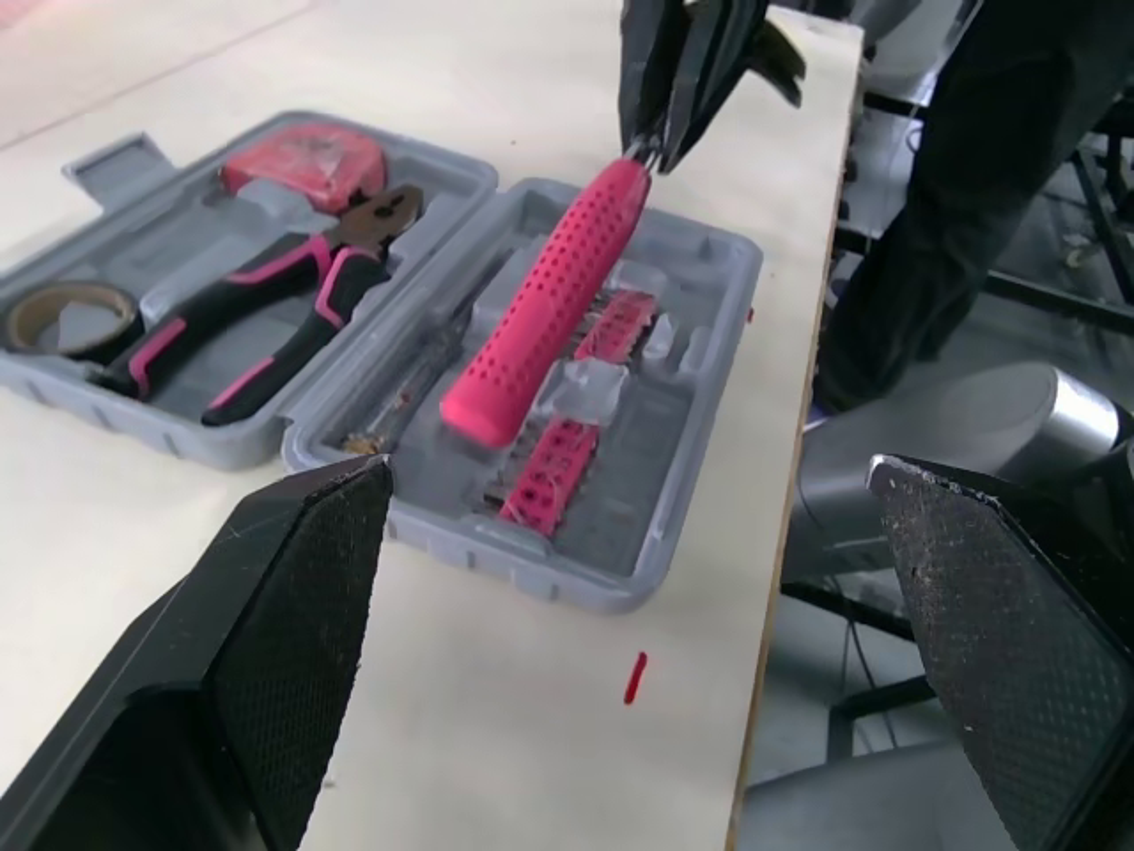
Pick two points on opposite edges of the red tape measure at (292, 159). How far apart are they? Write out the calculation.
Real size ≈ 6.5 cm
Edge pixels: (243, 149), (385, 180)
Size in the image = sqrt((385 - 243)^2 + (180 - 149)^2) = 145 px
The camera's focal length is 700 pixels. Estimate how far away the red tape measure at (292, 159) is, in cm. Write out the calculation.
Depth = focal length * real size / size in the image = 700 * 6.5 / 145 = 31.4 cm
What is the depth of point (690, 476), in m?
0.220
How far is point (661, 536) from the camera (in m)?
0.198
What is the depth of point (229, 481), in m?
0.210
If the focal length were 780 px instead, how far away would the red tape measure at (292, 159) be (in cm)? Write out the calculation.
Depth = focal length * real size / size in the image = 780 * 6.5 / 145 = 35.0 cm
